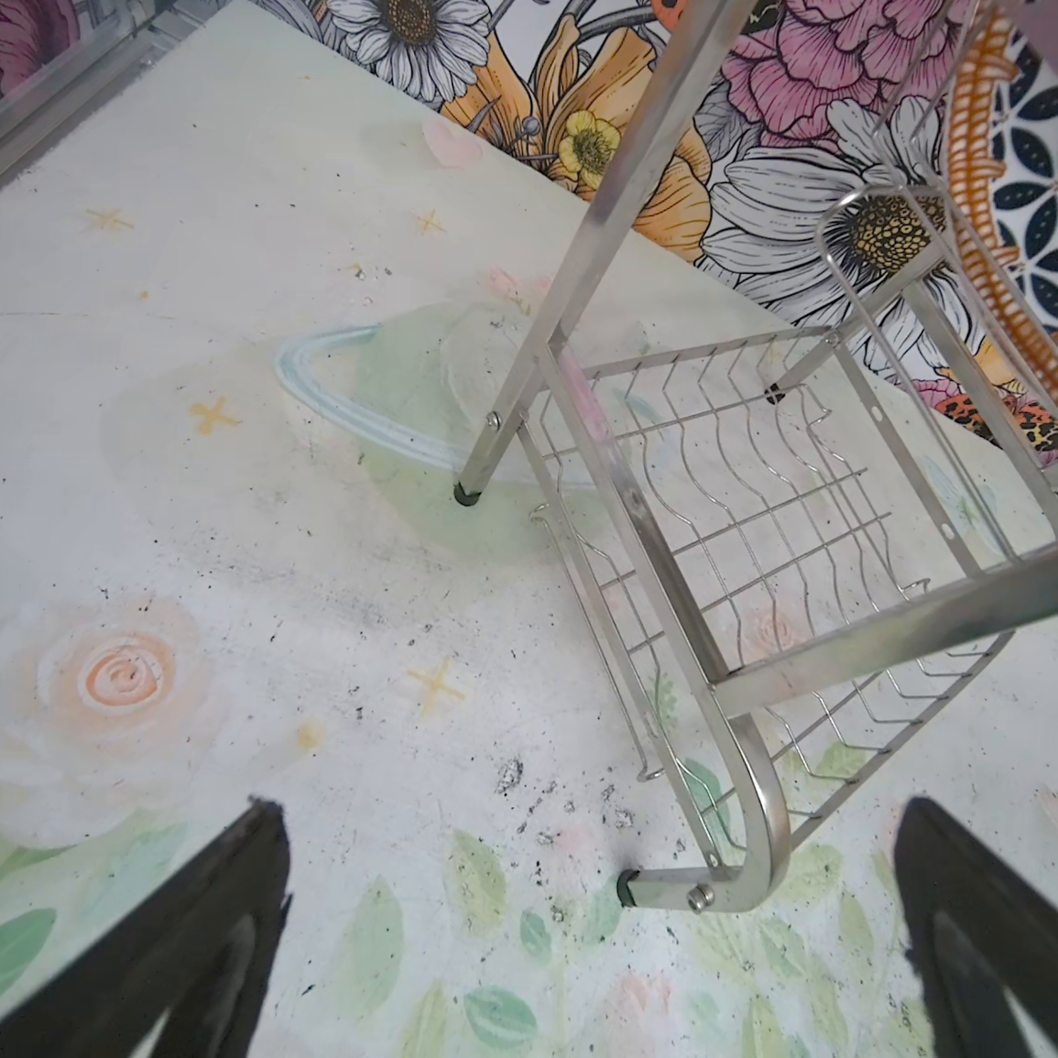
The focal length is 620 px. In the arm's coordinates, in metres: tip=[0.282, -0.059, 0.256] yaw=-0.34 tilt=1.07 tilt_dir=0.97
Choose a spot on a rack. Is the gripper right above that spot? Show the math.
Rack: pixel (575, 273)
Going straight down, the gripper lands at: (364, 879)
Offset right in the picture ≈ 0.019 m
Offset up in the picture ≈ 0.182 m
Picture right, in the arm's axes = (cos(yaw), sin(yaw)) = (cos(-0.34), sin(-0.34)) = (0.943, -0.333)
Picture up, in the arm's axes = (-sin(yaw), cos(yaw)) = (0.333, 0.943)
Move = offset right × picture right + offset up × picture up = 0.019 × (0.943, -0.333) + 0.182 × (0.333, 0.943) = (0.079, 0.165) m
New position = tip + move = (0.282, -0.059) + (0.079, 0.165) = (0.361, 0.106) m
Distance to move = √(0.079² + 0.165²) = 0.183 m
Lined up (within 0.02 m)? 0.183 ≥ 0.02, so no
